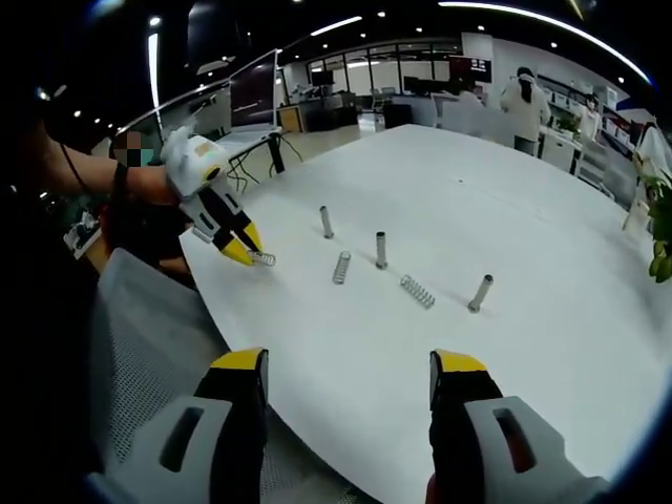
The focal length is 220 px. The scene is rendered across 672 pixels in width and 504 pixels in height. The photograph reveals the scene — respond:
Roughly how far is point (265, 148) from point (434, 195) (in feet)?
14.79

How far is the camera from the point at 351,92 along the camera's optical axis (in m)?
4.19

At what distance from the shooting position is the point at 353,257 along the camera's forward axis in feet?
1.10

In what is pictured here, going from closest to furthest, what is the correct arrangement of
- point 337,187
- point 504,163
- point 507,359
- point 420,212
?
point 507,359 < point 420,212 < point 337,187 < point 504,163

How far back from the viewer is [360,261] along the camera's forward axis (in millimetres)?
328

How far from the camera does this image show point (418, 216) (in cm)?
39.3

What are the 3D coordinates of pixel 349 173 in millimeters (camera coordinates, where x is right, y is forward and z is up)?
(12, 574, 225)

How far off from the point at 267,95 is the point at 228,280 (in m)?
0.50

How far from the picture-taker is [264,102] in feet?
1.58

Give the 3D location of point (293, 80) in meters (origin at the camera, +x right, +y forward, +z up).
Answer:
(-1.362, 4.420, 4.691)

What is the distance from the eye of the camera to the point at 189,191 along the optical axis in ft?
0.66

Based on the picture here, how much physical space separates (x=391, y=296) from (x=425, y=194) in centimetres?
27.8

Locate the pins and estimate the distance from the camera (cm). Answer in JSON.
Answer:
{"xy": [380, 249], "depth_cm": 29.0}

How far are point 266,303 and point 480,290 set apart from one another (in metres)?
0.28

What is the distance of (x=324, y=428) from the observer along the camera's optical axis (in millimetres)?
169

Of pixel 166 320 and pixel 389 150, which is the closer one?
pixel 166 320

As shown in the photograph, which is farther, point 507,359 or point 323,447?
point 507,359

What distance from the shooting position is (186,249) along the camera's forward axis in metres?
0.43
